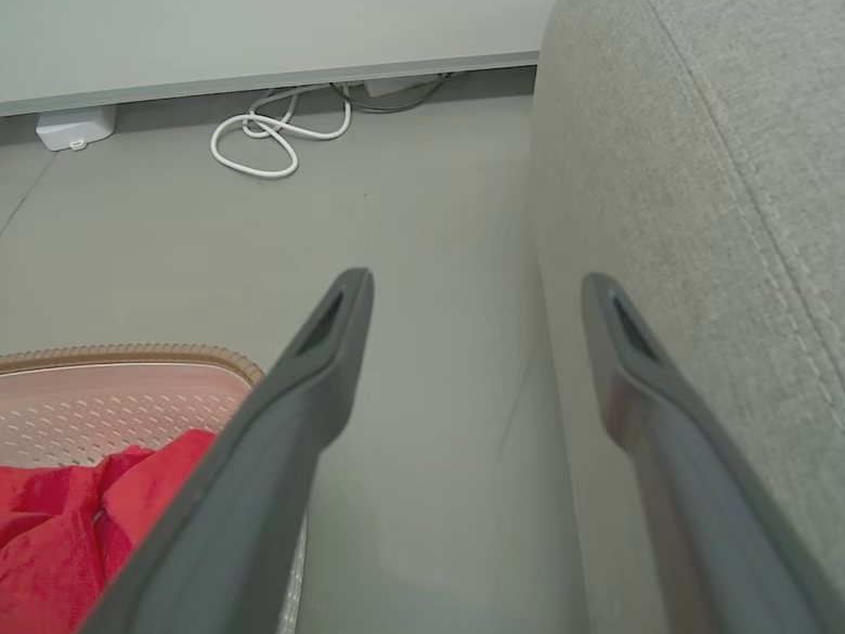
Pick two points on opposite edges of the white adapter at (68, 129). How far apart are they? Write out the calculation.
True size: about 10.0 cm
Endpoints: (37, 133), (113, 125)
Size in pixels = sqrt((113 - 37)^2 + (133 - 125)^2) = 76 px
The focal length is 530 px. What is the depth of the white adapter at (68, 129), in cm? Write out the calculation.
Depth = focal length * true size / size in pixels = 530 * 10.0 / 76 = 69.7 cm
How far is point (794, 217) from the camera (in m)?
0.153
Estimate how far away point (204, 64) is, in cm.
67.2
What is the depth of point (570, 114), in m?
0.296
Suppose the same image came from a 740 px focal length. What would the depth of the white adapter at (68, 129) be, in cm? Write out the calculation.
Depth = focal length * true size / size in pixels = 740 * 10.0 / 76 = 97.4 cm
